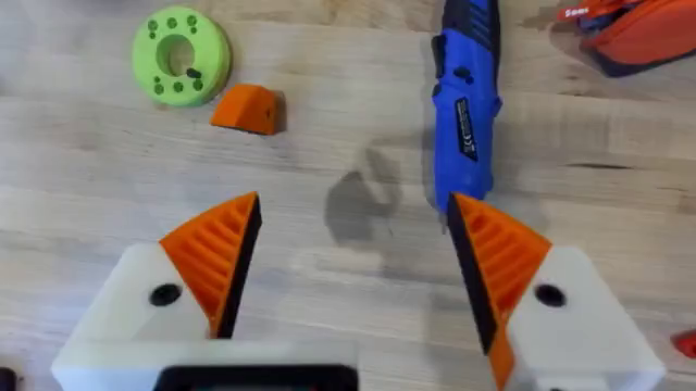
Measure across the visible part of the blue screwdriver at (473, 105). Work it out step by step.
Real size: about 5.2 cm
Opposite edges: (435, 106), (500, 105)
Size in pixels = sqrt((500 - 435)^2 + (106 - 105)^2) = 65 px
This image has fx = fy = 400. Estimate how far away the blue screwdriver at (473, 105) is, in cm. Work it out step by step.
Depth = focal length * real size / size in pixels = 400 * 5.2 / 65 = 32.0 cm
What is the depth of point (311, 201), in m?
0.375
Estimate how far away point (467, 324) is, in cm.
36.7
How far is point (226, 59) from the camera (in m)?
0.363
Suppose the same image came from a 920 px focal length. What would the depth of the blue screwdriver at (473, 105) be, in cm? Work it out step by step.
Depth = focal length * real size / size in pixels = 920 * 5.2 / 65 = 73.6 cm
